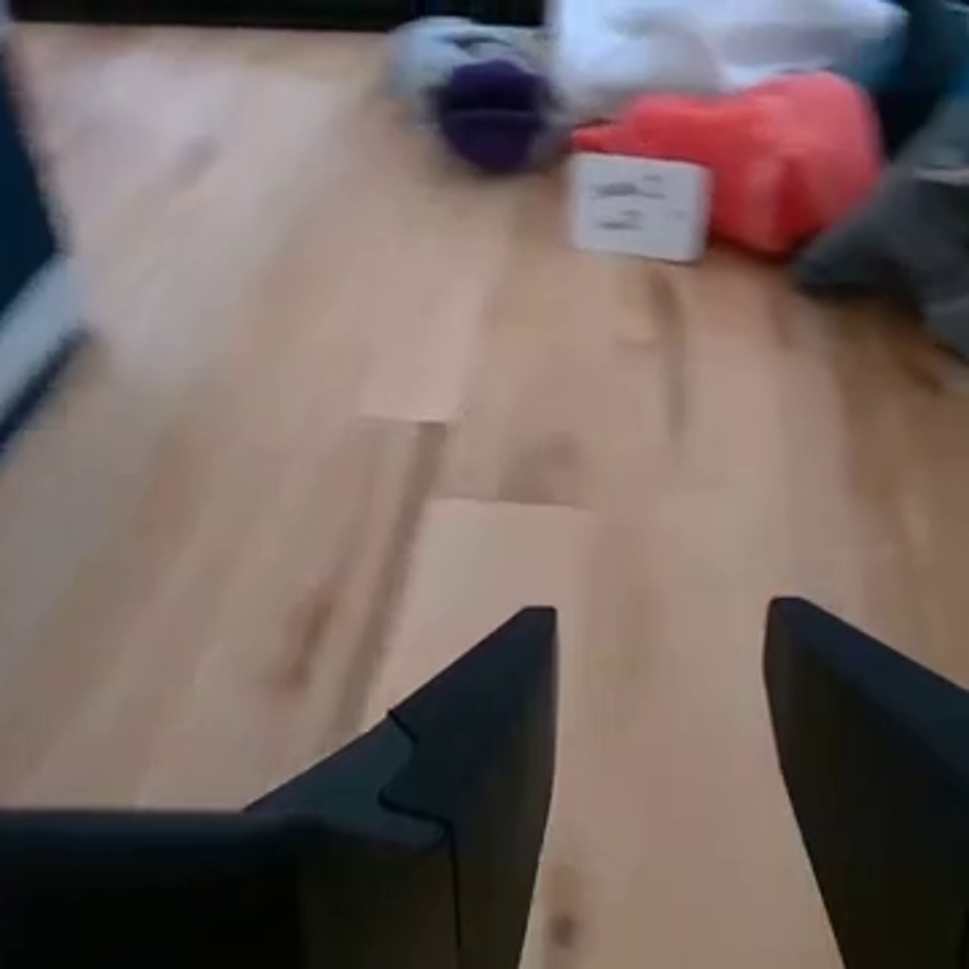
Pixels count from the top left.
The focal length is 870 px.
> on the wrist cam picture how far up or down is the white cloth at (633, 44) from where the fingers aim
In inches, please. A rough figure will do. Number only. Use signs: + is down.
-4
> Along the line the hand is pointing, how far ahead of the fingertips does the white cloth at (633, 44) lie? In inches, please. A rough figure will do. Number only.
12
